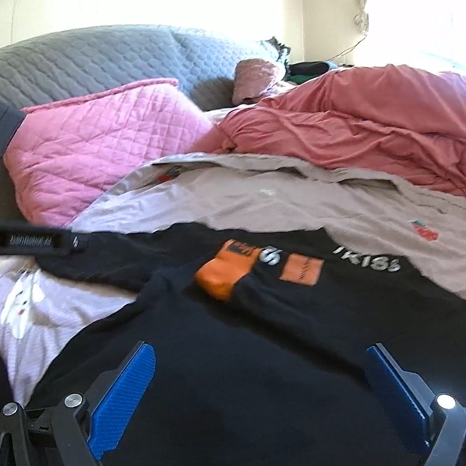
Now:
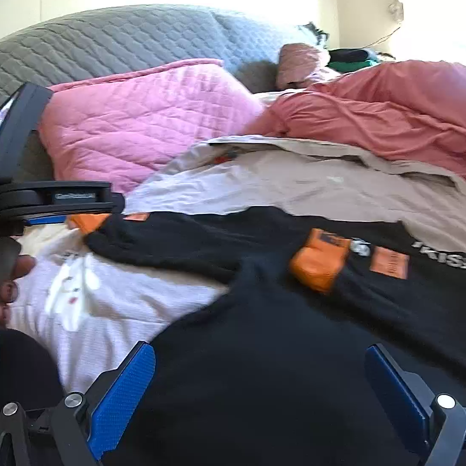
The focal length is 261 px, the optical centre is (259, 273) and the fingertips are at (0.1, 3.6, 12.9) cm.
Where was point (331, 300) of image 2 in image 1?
[231, 308]
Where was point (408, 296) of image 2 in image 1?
[314, 302]
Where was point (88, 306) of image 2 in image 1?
[32, 316]
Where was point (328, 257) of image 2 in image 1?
[232, 267]
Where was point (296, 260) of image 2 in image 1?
[201, 271]
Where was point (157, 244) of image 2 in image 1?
[92, 261]
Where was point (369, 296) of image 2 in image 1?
[268, 303]
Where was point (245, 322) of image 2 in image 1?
[145, 329]
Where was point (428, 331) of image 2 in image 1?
[329, 337]
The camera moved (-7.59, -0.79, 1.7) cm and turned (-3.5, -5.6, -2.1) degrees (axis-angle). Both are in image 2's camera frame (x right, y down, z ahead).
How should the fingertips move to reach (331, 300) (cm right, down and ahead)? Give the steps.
Same point in image 1: (231, 308)
Lens distortion: small
Corrected for the turn = (231, 308) rotated by (3.5, 5.6, 2.1) degrees = (256, 291)
Shift in x = 256 - 331 = -75 px
Pixels from centre = 256 - 259 = -3 px
Depth = (focal length * move right - pixels from centre * move ahead) / shift = (261 * (-7.59) - (-3) * 1.7) / (-75) = (-1980.99 - (-5.1)) / (-75) = -1975.89 / (-75) = 26.3 cm
Right of the camera: about 7.4 cm
Down from the camera: about 2.8 cm
Offset = (right, down, depth) - fingertips = (7.4, 2.8, 26.3) - (0.1, 3.6, 12.9) = (7.3, -0.8, 13.4) cm
If I closed now, would that point be between the fingertips? no
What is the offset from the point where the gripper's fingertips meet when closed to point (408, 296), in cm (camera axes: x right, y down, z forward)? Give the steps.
Same point in image 1: (314, 302)
Lens distortion: too large to triangulate
Estimated depth: about 24.1 cm
Right of the camera: about 15.6 cm
Down from the camera: about 2.4 cm
Offset = (right, down, depth) - fingertips = (15.6, 2.4, 24.1) - (0.1, 3.6, 12.9) = (15.5, -1.2, 11.2) cm
If I closed now, would that point be between the fingertips? no
